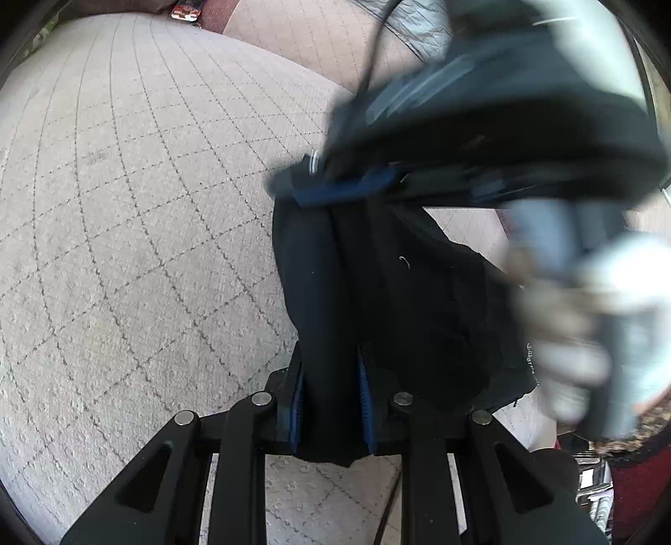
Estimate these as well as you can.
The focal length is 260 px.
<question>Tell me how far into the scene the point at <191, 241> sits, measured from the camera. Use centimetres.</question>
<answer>12.1</answer>
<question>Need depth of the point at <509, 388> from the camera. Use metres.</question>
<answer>0.199</answer>
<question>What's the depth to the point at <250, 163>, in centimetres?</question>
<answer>17.0</answer>
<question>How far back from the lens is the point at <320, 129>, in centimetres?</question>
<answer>24.8</answer>
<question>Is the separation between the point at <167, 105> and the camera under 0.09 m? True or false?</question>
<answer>False</answer>
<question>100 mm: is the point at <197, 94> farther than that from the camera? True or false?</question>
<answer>True</answer>
